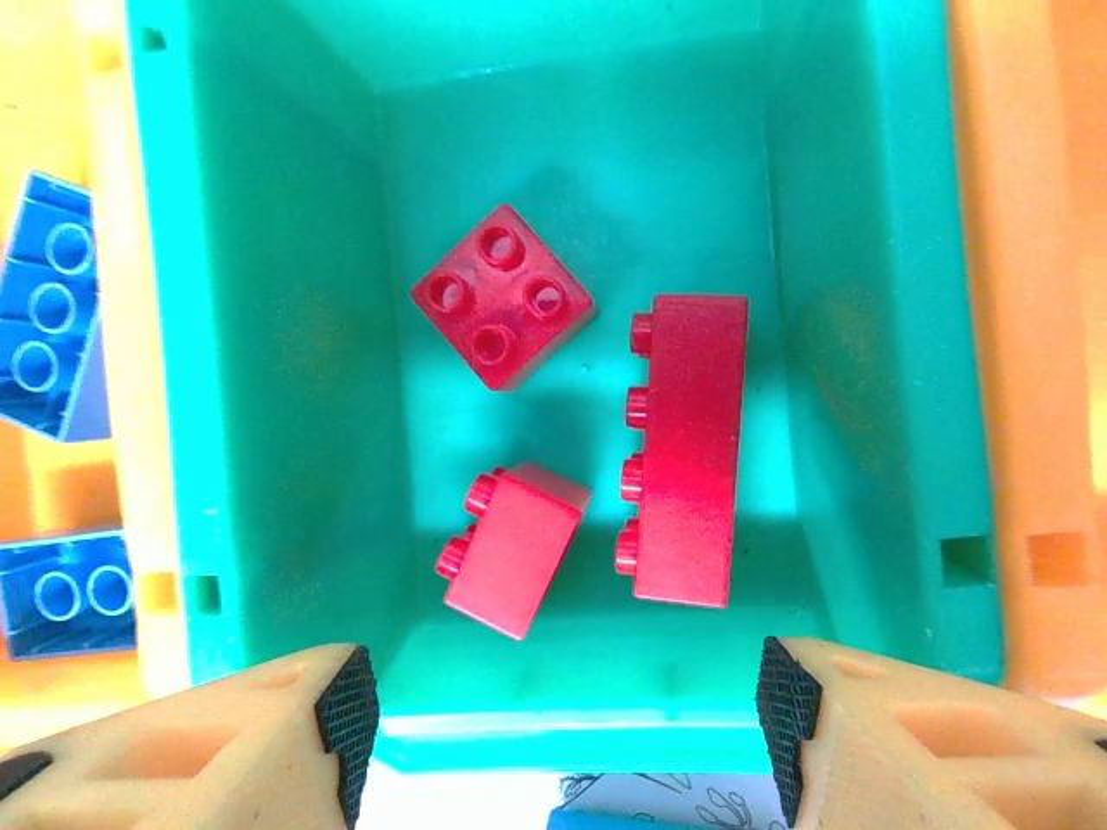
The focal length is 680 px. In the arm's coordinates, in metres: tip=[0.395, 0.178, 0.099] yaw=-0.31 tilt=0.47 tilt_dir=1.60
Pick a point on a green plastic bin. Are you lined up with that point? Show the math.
Green plastic bin: at (260, 346)
Where the gripper would land: (616, 553)
Offset right in the picture ≈ -0.053 m
Offset up in the picture ≈ 0.048 m
Picture right, in the arm's axes = (cos(yaw), sin(yaw)) = (cos(-0.31), sin(-0.31)) = (0.952, -0.305)
Picture up, in the arm's axes = (-sin(yaw), cos(yaw)) = (0.305, 0.952)
Move = offset right × picture right + offset up × picture up = -0.053 × (0.952, -0.305) + 0.048 × (0.305, 0.952) = (-0.036, 0.062) m
Goal = tip + move = (0.395, 0.178) + (-0.036, 0.062) = (0.359, 0.240) m
Distance to move = √((-0.036)² + 0.062²) = 0.072 m
Lined up (within 0.02 m)? 0.072 ≥ 0.02, so no
